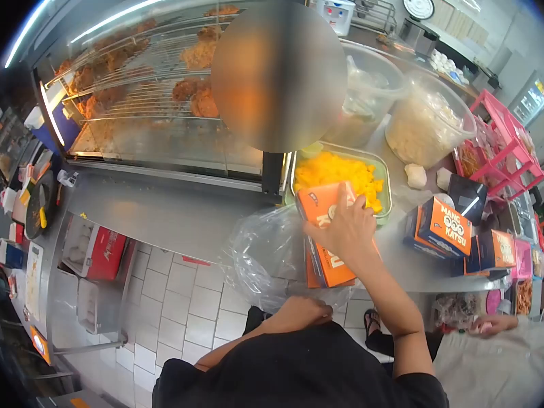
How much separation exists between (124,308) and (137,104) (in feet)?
4.031

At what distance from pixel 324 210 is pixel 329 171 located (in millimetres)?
228

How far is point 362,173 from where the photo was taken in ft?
1.821

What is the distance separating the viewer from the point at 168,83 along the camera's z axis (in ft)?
1.928

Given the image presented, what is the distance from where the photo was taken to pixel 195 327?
1.073 m

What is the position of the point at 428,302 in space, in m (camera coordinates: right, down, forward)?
(1.009, 0.640, 0.967)

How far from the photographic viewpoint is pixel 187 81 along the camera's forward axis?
480 millimetres

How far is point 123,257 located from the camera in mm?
1053

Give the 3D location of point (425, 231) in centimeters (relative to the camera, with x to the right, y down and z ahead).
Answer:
(39.4, 6.8, 43.3)

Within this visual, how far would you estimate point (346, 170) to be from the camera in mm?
551

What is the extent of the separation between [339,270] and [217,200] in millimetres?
433

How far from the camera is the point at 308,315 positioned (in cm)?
31.0

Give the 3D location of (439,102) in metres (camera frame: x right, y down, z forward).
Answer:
(0.554, -0.351, 0.469)

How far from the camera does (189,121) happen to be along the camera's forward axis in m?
0.518

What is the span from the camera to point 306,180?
55.5cm
